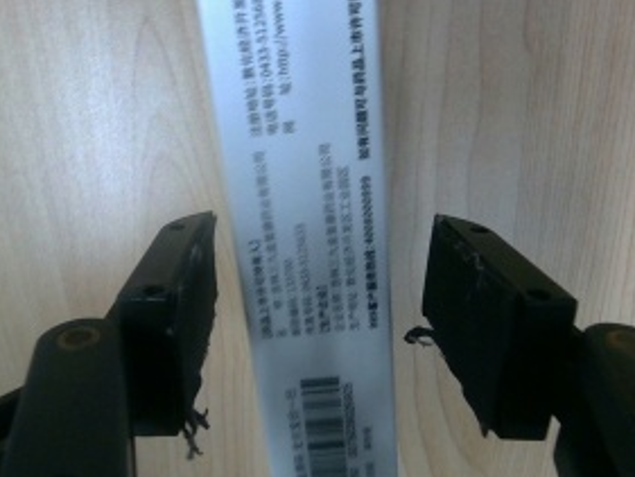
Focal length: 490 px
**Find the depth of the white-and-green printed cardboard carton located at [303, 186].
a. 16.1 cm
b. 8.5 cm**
b

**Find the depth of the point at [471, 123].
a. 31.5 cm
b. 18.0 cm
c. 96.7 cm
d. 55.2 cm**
b

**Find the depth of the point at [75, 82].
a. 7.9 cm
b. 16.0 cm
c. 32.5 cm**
b

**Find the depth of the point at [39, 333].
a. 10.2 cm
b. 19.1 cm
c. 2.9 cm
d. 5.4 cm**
b

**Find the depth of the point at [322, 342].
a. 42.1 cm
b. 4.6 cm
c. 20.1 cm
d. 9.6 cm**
d

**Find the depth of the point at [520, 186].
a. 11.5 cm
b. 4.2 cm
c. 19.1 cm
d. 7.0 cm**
c

